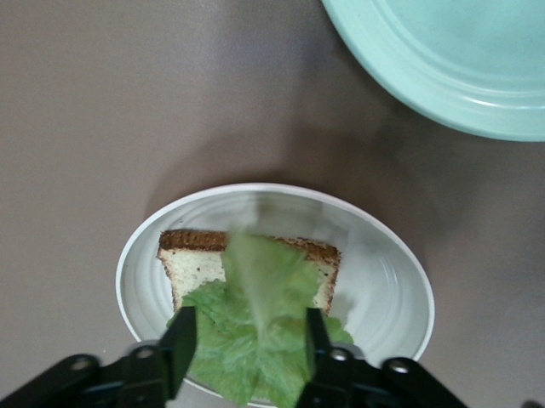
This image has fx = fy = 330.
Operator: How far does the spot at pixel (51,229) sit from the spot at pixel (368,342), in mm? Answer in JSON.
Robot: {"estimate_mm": 235}
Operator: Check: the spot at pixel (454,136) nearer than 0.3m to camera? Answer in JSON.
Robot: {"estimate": true}
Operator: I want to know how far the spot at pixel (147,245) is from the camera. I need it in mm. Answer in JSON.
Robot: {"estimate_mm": 198}
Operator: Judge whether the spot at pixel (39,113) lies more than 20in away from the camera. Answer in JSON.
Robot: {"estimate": false}
